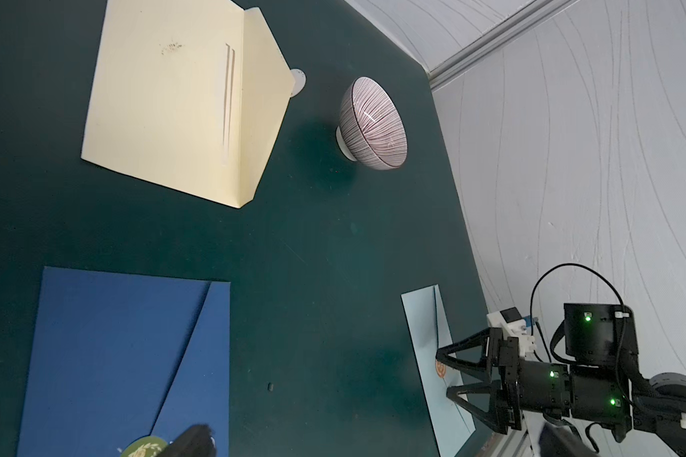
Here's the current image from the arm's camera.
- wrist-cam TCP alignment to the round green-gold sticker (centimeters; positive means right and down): -14.5, 10.1
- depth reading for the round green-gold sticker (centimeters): 19.8
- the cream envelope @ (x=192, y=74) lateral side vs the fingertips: left
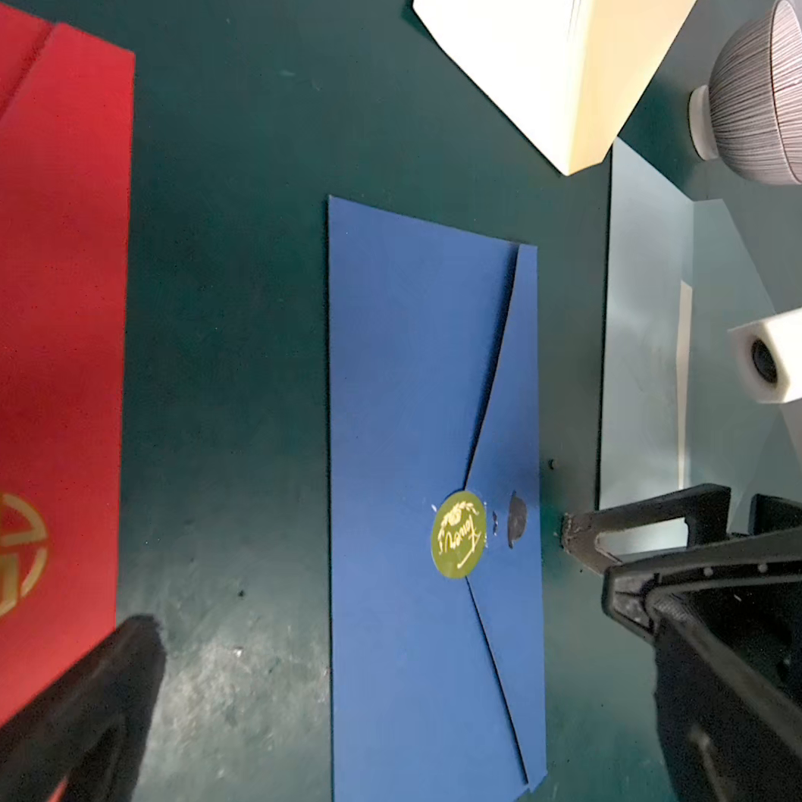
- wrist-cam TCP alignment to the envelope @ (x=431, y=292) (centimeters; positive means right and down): 0.8, -2.3
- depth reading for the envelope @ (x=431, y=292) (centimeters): 19.0
